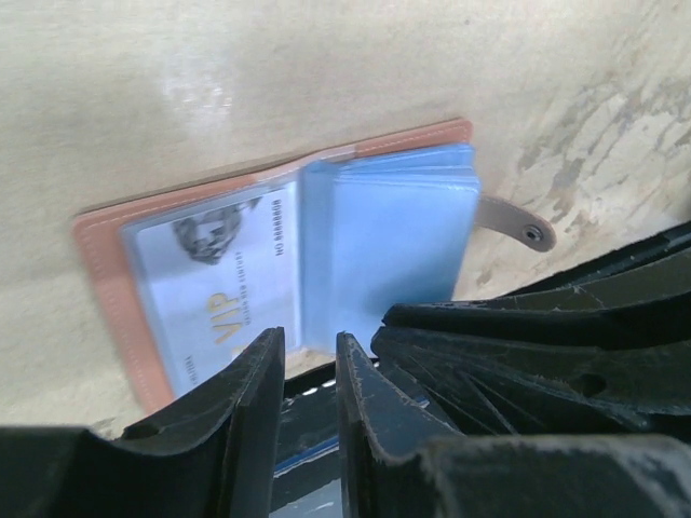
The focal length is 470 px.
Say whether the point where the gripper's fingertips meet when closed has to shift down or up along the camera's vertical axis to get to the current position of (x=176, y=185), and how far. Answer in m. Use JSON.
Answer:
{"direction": "up", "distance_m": 0.050}

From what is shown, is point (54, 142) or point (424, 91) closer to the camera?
point (54, 142)

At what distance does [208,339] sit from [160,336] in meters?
0.019

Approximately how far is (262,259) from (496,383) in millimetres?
95

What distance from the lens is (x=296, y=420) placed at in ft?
0.866

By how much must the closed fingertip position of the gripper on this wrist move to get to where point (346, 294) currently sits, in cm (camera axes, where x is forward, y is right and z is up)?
(4.9, 1.2, 1.1)

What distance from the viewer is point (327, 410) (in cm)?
27.5

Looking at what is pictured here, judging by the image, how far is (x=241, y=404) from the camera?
84 millimetres

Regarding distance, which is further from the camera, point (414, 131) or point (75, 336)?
point (414, 131)

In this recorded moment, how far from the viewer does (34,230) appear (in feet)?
0.437

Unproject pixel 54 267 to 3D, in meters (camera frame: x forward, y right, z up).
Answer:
(0.143, -0.092, -0.003)

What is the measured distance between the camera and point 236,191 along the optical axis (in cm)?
15.8

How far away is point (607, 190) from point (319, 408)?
0.235 metres

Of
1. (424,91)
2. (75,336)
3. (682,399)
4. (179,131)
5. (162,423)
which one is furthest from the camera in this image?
(424,91)

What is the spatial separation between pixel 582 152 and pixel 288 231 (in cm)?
18.8

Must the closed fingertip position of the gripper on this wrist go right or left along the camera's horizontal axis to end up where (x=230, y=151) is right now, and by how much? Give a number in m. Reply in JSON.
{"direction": "left", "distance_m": 0.026}

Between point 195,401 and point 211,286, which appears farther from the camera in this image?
point 211,286

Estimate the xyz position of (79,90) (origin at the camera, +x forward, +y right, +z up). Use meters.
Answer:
(0.120, -0.070, 0.044)

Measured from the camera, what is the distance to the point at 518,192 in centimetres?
25.7

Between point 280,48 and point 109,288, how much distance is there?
0.098 metres

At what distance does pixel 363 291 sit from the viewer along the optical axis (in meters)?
0.196

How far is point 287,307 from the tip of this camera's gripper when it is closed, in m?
0.054

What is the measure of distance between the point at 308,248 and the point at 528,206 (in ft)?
0.497

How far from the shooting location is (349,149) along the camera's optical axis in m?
0.176

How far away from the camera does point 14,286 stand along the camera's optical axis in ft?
0.457

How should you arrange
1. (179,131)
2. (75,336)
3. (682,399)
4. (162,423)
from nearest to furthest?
(162,423)
(682,399)
(179,131)
(75,336)

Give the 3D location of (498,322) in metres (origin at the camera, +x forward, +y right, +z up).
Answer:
(0.174, 0.057, -0.024)
